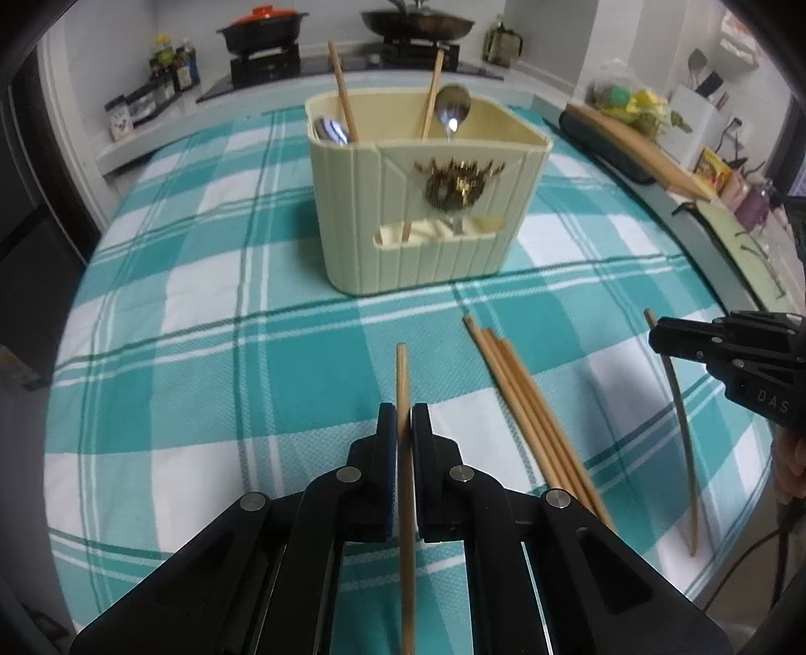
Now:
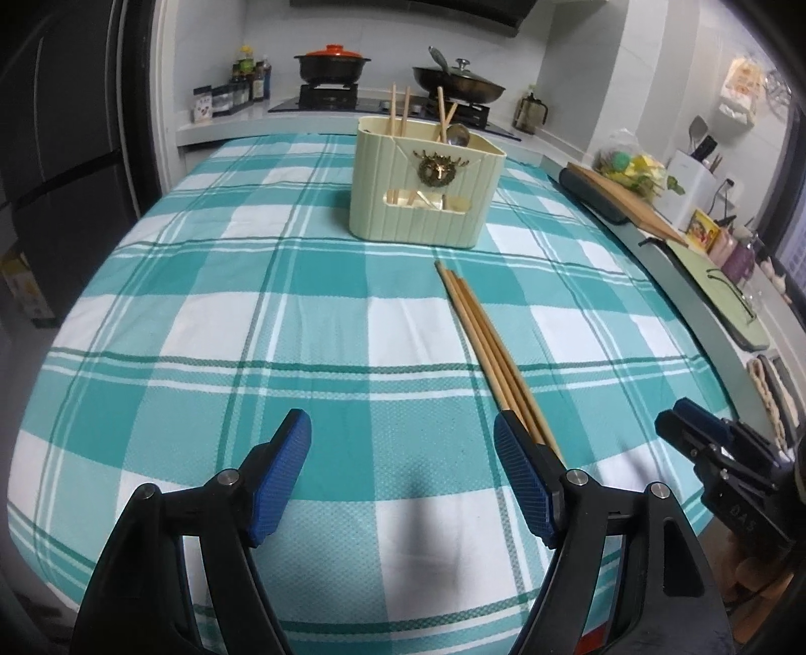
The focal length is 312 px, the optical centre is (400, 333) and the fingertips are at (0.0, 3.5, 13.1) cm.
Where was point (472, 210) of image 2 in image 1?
[506, 227]
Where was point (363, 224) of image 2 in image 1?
[350, 279]
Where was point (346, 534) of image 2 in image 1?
out of view
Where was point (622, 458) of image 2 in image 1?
[676, 528]
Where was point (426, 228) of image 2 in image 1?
[442, 264]
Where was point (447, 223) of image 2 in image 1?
[471, 251]
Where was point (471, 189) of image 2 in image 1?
[505, 202]
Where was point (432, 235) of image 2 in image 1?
[451, 270]
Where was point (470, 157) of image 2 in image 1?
[506, 159]
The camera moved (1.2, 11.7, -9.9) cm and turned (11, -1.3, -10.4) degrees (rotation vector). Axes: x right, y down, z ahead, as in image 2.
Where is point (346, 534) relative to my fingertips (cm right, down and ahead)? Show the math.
In image 1: out of view, so can't triangulate
Depth by eye ≈ 14.5 cm
Right of the camera ≈ -3.0 cm
Down from the camera ≈ 11.1 cm
From the fingertips = (right, down, depth) - fingertips = (-3.0, 11.1, 14.5) - (0.0, 3.5, 13.1) = (-3.0, 7.6, 1.4) cm
Would closing now pinch that exact spot? no
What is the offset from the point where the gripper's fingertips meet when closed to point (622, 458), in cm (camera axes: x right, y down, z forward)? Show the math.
In image 1: (676, 528)
Lens distortion: too large to triangulate
Depth by eye ≈ 19.7 cm
Right of the camera ≈ 18.7 cm
Down from the camera ≈ 10.5 cm
From the fingertips = (right, down, depth) - fingertips = (18.7, 10.5, 19.7) - (0.0, 3.5, 13.1) = (18.7, 7.0, 6.6) cm
Would closing now pinch that exact spot? no
